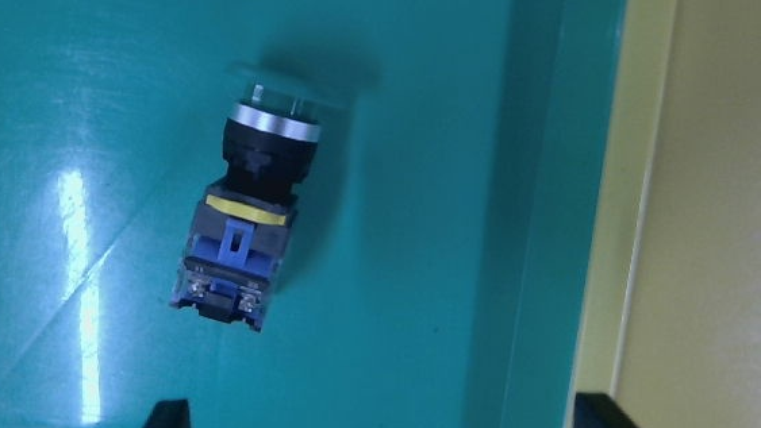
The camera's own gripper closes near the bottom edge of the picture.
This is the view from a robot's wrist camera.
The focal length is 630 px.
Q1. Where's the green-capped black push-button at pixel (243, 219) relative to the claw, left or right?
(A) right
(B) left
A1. (B)

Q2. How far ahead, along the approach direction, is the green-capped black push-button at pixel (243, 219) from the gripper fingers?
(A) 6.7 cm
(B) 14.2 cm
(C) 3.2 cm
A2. (C)

